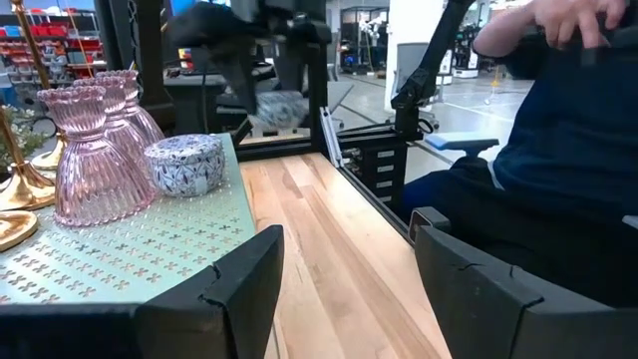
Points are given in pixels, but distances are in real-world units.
### What is the Euclidean distance between the spot at 249,253 and the spot at 405,18?
~3948 millimeters

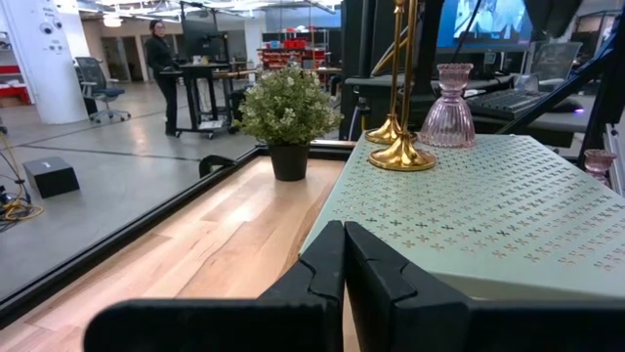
### What is the Euclidean distance between the spot at 94,200 and the spot at 256,254?
~2433 millimeters

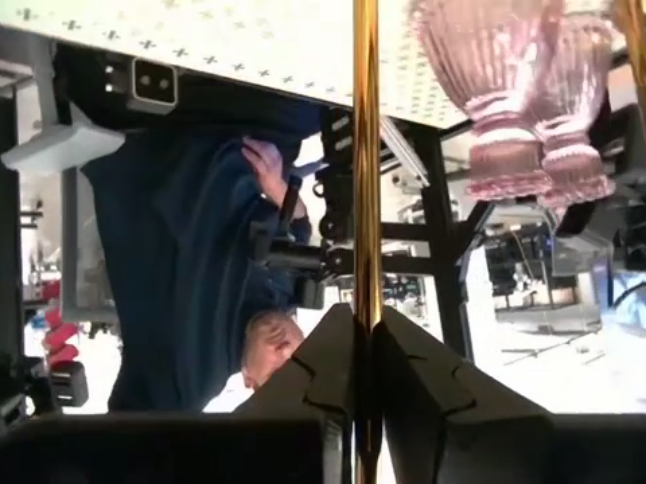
### What is the Euclidean distance between the spot at 257,292 and the spot at 409,241?
~337 millimeters

